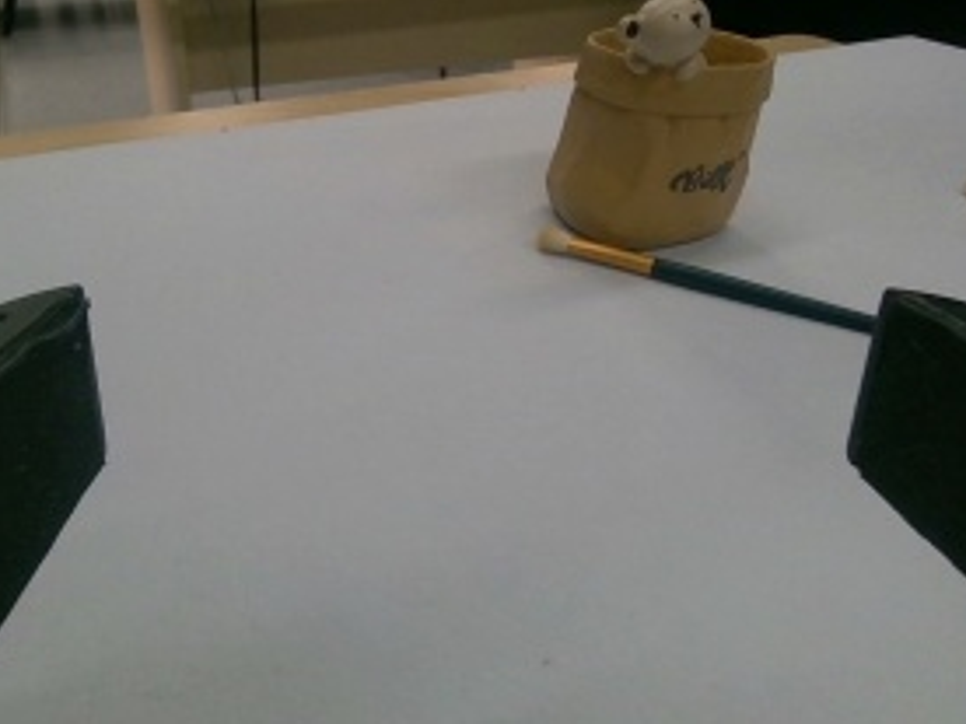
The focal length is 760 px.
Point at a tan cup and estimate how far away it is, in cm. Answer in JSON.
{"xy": [649, 162], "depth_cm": 29.8}
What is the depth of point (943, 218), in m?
0.35
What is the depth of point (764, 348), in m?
0.27
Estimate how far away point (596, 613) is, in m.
0.18
